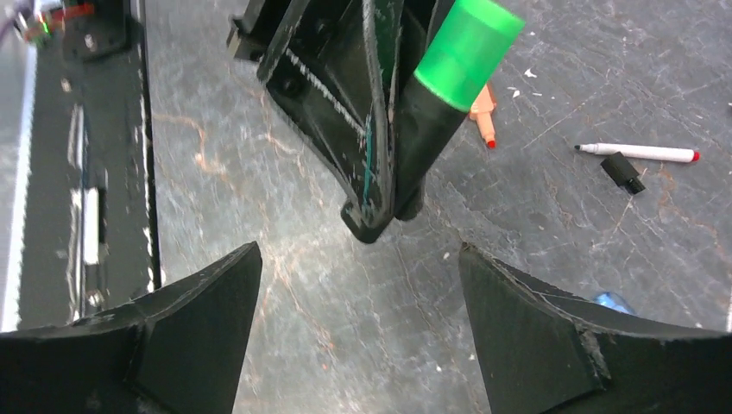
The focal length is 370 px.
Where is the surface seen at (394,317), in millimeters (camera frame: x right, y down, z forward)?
(22, 80, 270)

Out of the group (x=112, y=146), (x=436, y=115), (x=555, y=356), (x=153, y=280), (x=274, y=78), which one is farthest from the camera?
(x=112, y=146)

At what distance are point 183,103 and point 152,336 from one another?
34.5 centimetres

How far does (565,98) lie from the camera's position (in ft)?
1.04

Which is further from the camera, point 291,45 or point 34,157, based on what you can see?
point 34,157

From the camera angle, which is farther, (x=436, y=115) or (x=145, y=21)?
(x=145, y=21)

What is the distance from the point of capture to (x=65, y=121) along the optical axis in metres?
0.37

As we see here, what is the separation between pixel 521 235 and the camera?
28.1 cm

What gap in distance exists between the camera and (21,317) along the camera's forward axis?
0.30 metres

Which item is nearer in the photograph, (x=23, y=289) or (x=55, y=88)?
(x=23, y=289)

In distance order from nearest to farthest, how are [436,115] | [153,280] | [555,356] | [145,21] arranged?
[555,356] → [436,115] → [153,280] → [145,21]

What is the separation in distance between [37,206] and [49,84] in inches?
5.57

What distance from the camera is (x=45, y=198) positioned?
1.108 ft

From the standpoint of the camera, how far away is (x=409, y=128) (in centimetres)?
13.7

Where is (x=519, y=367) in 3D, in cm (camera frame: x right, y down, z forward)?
(3.8, 3.9, 9.1)

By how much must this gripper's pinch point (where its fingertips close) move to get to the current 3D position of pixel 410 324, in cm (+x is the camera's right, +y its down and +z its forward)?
(3.5, 6.7, 11.8)

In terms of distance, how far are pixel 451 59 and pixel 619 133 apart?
0.828ft

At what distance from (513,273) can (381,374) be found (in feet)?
0.58

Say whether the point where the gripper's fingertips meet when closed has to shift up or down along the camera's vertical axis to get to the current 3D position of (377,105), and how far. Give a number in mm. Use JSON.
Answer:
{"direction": "up", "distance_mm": 55}

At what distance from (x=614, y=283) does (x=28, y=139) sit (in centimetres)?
53.3

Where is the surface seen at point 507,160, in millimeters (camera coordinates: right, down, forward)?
(116, -39, 303)

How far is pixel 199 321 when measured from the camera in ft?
0.30

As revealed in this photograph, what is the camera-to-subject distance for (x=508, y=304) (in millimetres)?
98

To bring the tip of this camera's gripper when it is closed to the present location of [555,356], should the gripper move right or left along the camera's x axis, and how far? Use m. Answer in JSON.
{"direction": "right", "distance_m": 0.040}

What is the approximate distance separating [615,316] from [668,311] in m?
0.23

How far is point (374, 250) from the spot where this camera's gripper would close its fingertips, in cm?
14.2

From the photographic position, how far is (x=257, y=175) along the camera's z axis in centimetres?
32.5
